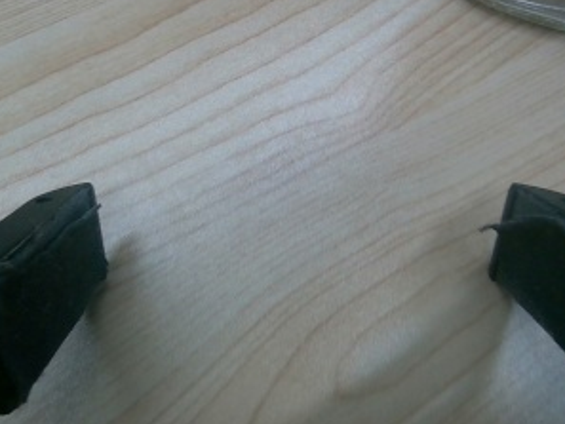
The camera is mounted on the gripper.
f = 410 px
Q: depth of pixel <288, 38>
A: From the lens, pixel <288, 38> is about 12.8 cm away.
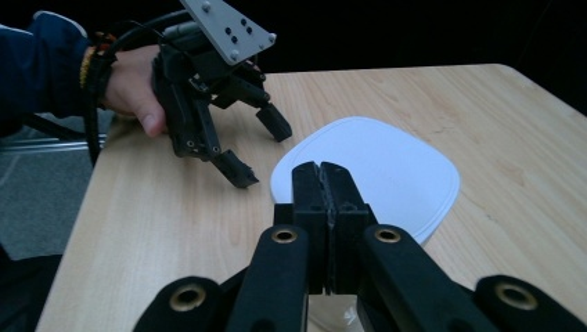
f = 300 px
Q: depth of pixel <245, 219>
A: From the lens, pixel <245, 219> is about 26.1 cm away.
